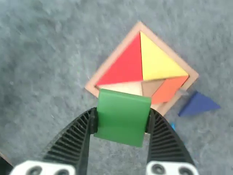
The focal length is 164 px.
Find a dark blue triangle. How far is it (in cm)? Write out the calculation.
Location: (198, 104)
Opposite edges: (194, 91), (200, 113)
Apparent span = sqrt((200 - 194)^2 + (113 - 91)^2) = 23 px
True span: about 3.9 cm
Depth = focal length * true span / apparent span = 164 * 3.9 / 23 = 27.8 cm
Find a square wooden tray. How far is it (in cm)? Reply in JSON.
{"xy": [91, 86], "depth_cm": 24.9}
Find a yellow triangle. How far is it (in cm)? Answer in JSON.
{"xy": [157, 60], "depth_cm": 24.7}
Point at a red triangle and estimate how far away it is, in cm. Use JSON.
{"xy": [124, 67], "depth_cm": 24.6}
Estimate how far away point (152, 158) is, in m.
0.08
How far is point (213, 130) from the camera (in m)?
0.28
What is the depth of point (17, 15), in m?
0.23
